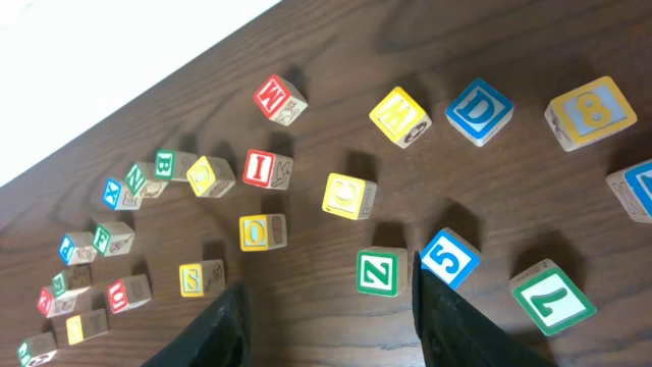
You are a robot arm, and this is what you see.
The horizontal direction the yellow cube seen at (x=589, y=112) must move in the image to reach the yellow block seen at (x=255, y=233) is left.
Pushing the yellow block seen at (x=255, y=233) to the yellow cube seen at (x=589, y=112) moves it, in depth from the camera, closer
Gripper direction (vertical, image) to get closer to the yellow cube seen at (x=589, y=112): up.
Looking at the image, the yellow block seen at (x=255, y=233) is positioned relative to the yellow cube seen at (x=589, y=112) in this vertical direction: down.
